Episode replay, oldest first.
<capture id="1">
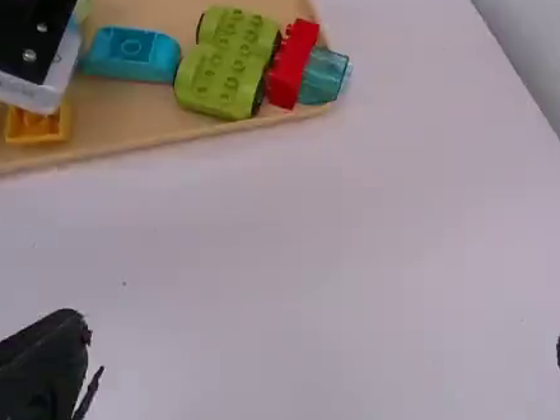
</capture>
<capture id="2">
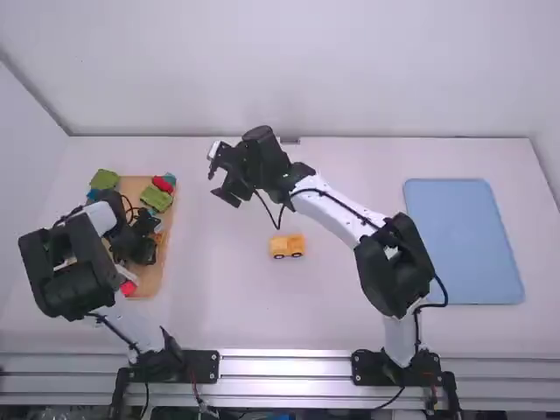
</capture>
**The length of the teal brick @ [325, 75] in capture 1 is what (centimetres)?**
4.2

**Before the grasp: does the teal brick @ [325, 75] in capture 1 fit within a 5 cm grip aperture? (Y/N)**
Y

